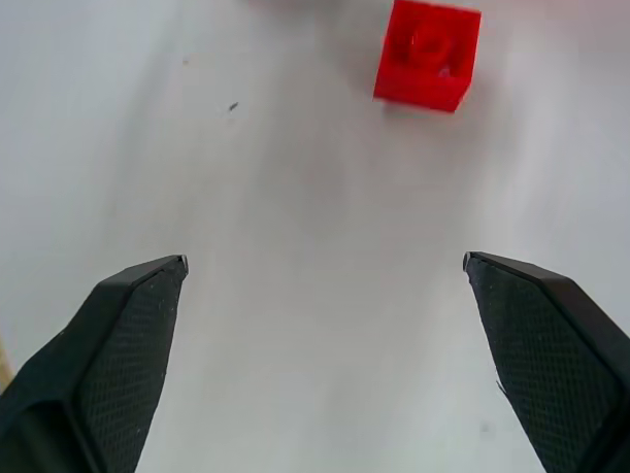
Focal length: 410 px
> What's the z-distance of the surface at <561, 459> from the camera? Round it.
Depth: 7 cm.
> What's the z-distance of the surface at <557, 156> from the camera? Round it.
Depth: 15 cm.
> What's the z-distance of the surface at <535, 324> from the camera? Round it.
Depth: 7 cm.
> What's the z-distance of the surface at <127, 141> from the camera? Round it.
Depth: 16 cm.
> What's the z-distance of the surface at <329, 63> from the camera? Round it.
Depth: 17 cm.
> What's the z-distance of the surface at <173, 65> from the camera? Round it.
Depth: 17 cm.
